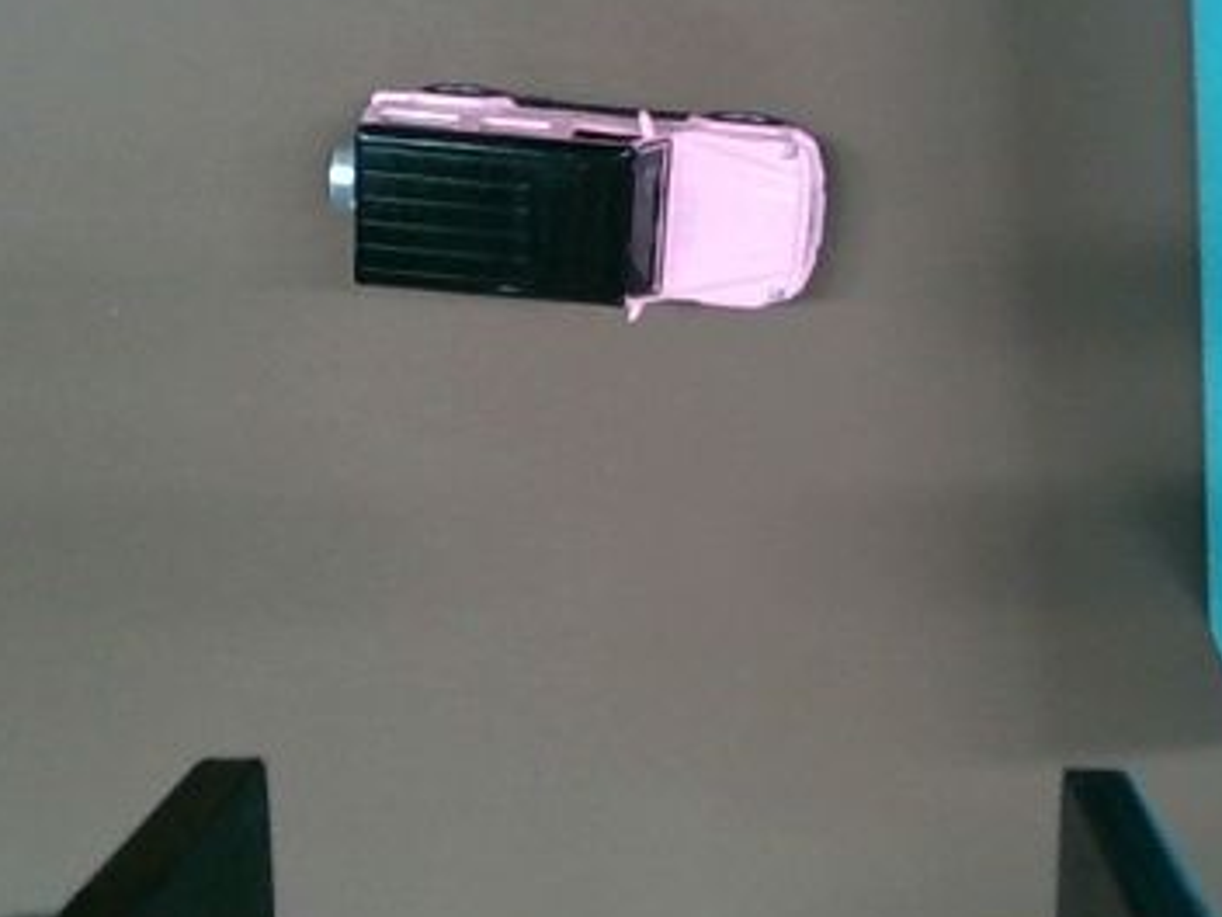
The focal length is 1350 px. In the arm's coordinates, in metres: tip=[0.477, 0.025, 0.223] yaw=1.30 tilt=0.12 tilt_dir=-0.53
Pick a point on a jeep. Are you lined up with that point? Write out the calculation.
Jeep: at (588, 203)
Going straight down, the gripper lands at: (742, 340)
Gap right in the image ≈ -0.036 m
Gap up in the image ≈ 0.046 m
Image right, in the arm's axes = (cos(yaw), sin(yaw)) = (cos(1.30), sin(1.30)) = (0.267, 0.964)
Image up, in the arm's axes = (-sin(yaw), cos(yaw)) = (-0.964, 0.267)
Move = gap right × image right + gap up × image up = -0.036 × (0.267, 0.964) + 0.046 × (-0.964, 0.267) = (-0.054, -0.022) m
New position = tip + move = (0.477, 0.025) + (-0.054, -0.022) = (0.423, 0.003) m
Distance to move = √((-0.054)² + (-0.022)²) = 0.058 m
Lined up (within 0.02 m)? 0.058 ≥ 0.02, so no
